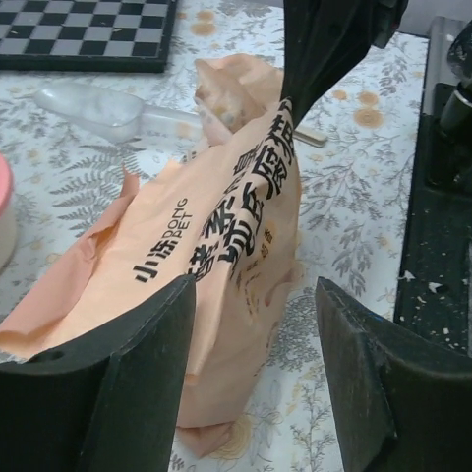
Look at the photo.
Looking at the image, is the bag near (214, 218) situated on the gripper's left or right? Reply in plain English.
To reach the bag, the hand has to go left.

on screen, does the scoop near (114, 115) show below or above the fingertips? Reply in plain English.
The scoop near (114, 115) appears above the fingertips in the camera image.

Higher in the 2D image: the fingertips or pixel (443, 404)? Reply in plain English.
The fingertips are higher in the 2D image.

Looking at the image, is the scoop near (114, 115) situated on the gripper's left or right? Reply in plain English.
Compared with the jaws, the scoop near (114, 115) is off to the left.

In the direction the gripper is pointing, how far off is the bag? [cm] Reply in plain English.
Along where the gripper points, the separation between its tips and the bag is 5.5 centimetres.

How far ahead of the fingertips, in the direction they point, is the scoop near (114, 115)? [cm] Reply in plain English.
In the gripper's forward direction, the gap from the tips to the scoop near (114, 115) measures 31.4 centimetres.

